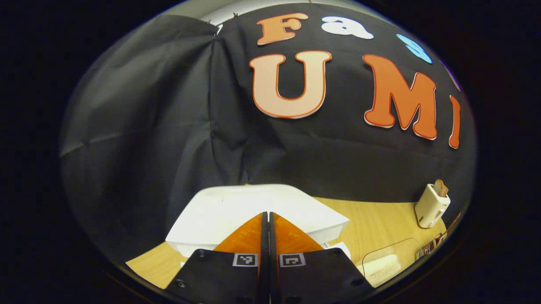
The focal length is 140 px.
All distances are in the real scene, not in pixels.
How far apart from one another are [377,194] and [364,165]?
0.19 m

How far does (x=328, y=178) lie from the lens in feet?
1.73

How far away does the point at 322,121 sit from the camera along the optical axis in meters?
0.46

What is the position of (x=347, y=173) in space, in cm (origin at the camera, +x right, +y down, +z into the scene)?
(30.5, 9.4, 48.8)

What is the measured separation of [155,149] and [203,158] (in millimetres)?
249

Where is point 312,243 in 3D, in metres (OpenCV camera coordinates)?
(0.034, 0.080, 0.082)

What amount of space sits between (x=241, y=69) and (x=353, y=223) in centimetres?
90.4

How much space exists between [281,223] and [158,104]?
65.8cm

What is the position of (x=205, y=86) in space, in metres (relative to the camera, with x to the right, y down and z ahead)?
(-0.344, -0.407, 0.620)

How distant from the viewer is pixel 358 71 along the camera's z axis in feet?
1.09

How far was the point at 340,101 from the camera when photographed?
40.6 centimetres

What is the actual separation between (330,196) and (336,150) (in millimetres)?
247

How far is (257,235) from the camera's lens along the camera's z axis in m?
0.10

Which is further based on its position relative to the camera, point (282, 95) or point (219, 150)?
point (219, 150)

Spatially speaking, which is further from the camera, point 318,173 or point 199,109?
point 199,109

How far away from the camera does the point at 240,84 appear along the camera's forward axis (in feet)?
1.96

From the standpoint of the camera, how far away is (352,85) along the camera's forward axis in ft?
1.20

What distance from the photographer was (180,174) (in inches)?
21.78

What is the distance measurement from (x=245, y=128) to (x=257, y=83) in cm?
24.5

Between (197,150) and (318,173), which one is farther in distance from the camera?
(197,150)

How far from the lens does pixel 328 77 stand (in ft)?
1.29
